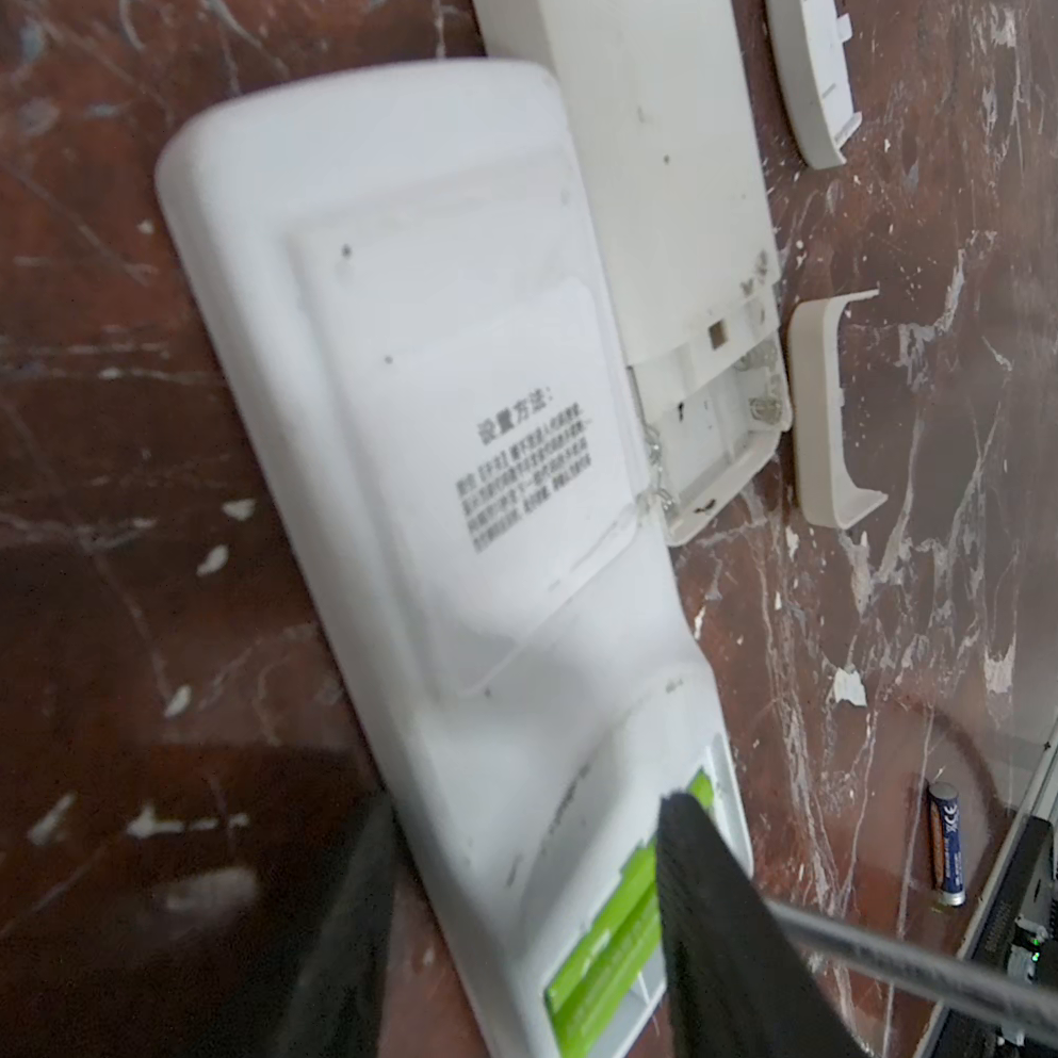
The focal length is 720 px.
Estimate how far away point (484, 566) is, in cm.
9.0
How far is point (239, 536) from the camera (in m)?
0.09
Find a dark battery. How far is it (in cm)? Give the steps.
Pixel: (948, 876)
Edges: (941, 781), (950, 906)
Apparent size = √((950 - 941)² + (906 - 781)²) = 125 px
Real size ≈ 4.5 cm
Depth = focal length · real size / apparent size = 720 · 4.5 / 125 = 25.9 cm
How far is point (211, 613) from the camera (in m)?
0.08
